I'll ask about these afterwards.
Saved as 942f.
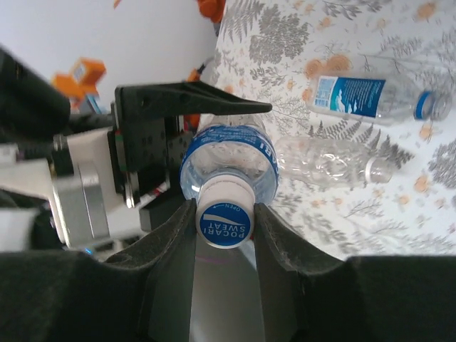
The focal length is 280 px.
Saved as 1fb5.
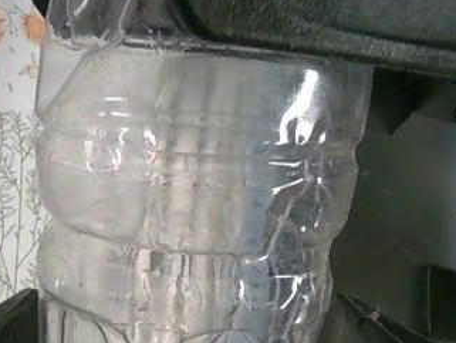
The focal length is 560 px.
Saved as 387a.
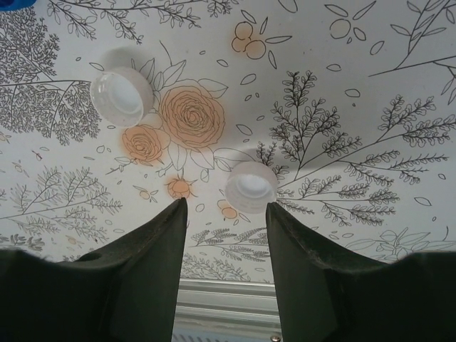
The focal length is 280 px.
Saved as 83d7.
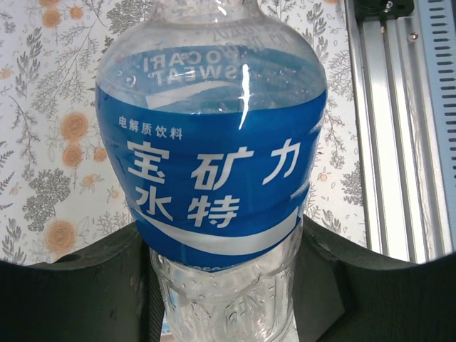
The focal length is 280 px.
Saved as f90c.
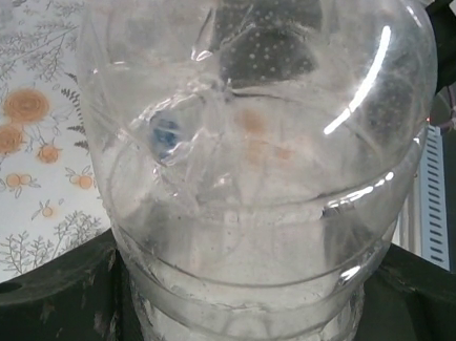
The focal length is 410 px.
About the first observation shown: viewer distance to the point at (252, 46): 56.1 cm.
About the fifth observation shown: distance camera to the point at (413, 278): 8.0 cm.
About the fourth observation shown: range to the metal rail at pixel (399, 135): 34.0 cm.
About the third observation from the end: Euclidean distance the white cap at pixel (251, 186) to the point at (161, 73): 8.2 cm.
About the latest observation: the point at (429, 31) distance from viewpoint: 46.8 cm.
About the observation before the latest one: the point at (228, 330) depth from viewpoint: 9.3 cm.
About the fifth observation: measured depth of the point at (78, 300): 7.8 cm.
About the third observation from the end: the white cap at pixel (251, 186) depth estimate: 16.9 cm.
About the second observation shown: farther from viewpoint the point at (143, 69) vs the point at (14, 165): The point at (14, 165).
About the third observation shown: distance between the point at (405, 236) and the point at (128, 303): 16.9 cm.
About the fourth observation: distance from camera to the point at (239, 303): 8.8 cm.
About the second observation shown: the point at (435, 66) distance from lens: 9.1 cm.
